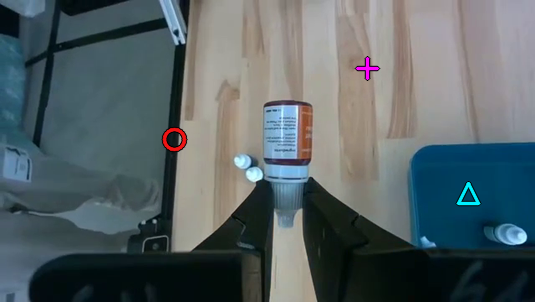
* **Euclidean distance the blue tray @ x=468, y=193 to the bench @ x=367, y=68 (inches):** 7.0
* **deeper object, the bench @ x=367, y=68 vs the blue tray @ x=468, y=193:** bench
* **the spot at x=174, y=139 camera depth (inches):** 16.0
